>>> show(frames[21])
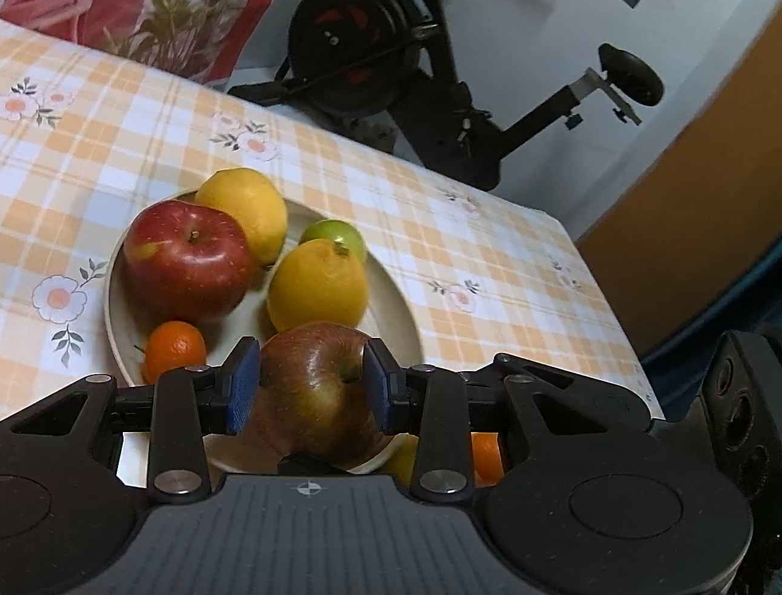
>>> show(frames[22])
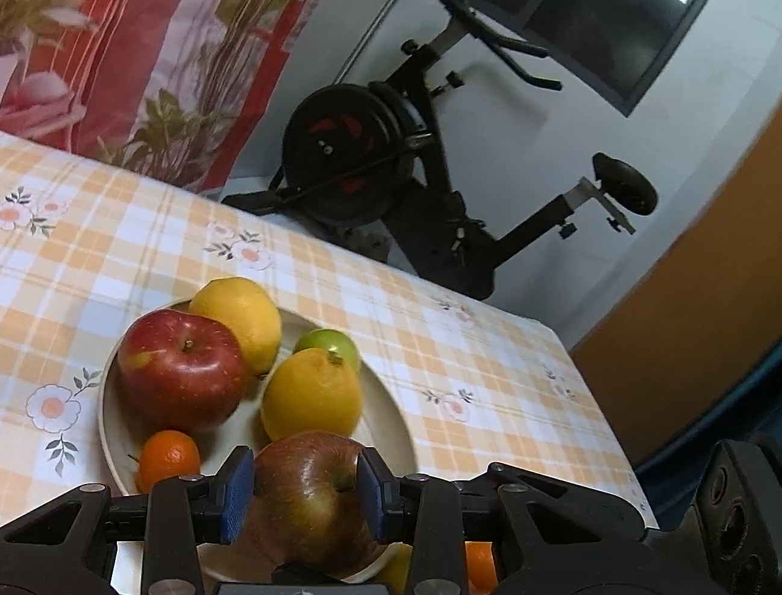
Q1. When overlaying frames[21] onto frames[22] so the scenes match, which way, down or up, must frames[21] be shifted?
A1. down

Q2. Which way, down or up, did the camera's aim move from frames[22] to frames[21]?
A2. down

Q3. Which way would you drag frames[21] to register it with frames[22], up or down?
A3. down

